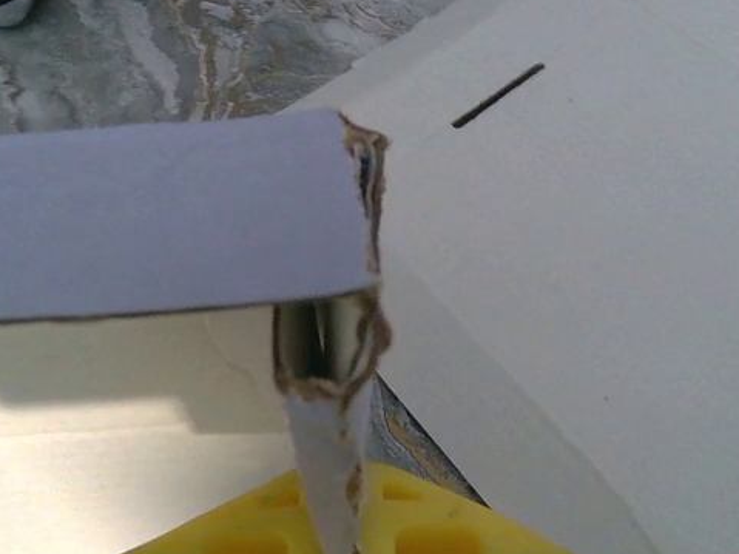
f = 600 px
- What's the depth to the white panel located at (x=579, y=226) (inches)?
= 8.0
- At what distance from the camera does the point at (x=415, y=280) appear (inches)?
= 7.5
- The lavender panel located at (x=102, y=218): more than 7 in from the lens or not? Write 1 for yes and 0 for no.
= 0
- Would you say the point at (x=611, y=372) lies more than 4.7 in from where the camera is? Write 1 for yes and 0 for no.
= 1
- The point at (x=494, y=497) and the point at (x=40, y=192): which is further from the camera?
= point at (x=494, y=497)
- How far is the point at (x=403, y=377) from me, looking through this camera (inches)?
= 6.9
